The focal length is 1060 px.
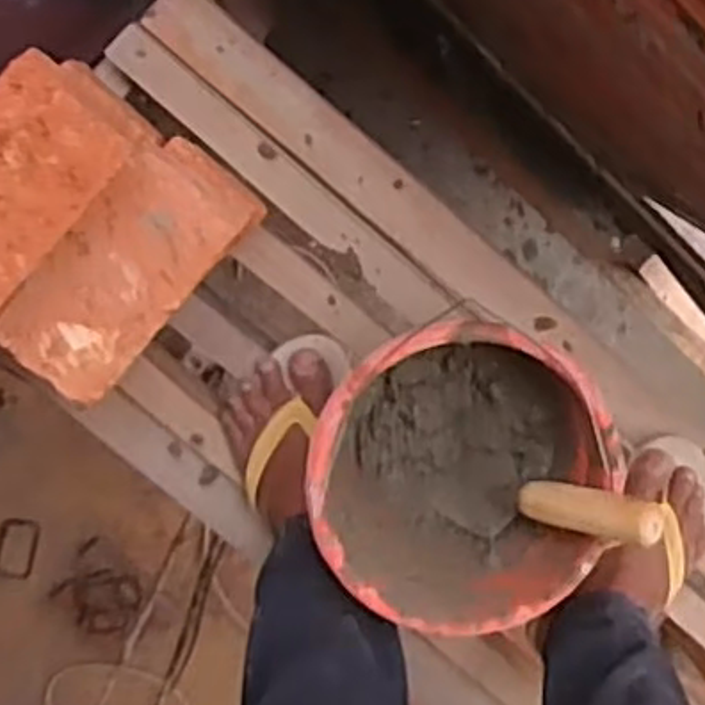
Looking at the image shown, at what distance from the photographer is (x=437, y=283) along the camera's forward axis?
0.986m

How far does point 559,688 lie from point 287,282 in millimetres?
427

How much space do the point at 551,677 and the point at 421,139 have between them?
190.5 cm

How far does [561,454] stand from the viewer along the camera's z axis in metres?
0.954

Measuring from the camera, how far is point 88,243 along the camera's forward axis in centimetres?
86.2

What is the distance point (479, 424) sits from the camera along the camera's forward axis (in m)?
0.956

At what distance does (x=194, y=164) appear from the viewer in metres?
0.875

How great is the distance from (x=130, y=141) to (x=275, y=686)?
1.420 feet

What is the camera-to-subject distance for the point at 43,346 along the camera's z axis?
0.885 m

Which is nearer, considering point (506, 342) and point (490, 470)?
point (506, 342)

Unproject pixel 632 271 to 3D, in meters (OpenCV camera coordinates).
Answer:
(0.460, -0.132, 1.698)

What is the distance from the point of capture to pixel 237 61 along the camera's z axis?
914 millimetres

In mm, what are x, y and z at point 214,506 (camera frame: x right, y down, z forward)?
(-131, 145, 1081)

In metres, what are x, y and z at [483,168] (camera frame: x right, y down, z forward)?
(0.342, -0.481, 2.707)

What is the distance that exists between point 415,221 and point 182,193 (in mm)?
234

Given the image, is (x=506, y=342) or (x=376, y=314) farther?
(x=376, y=314)

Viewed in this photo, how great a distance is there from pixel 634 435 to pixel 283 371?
34.9 cm

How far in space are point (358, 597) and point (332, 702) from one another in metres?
0.082

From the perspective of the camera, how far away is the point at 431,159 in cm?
272.0

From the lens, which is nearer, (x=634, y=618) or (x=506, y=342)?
(x=506, y=342)

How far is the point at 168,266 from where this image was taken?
2.798 ft
